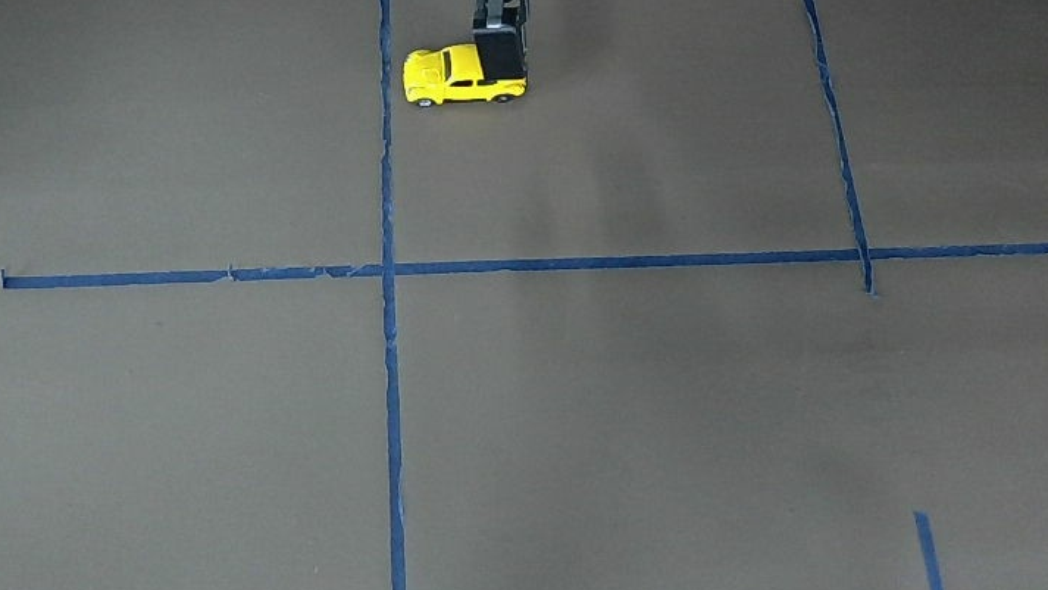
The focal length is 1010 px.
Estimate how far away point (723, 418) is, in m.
0.80
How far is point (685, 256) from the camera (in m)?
0.85
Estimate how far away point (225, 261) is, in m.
0.83
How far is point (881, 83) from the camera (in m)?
0.93
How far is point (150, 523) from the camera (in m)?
0.75
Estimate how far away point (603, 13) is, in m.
0.94
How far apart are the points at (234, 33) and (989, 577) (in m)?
0.75
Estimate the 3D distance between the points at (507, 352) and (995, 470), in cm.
38.7
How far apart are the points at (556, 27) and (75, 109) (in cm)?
43.4
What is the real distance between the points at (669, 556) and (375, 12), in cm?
51.8
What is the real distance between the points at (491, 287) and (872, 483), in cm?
32.8
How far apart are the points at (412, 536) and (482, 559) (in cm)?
5.5
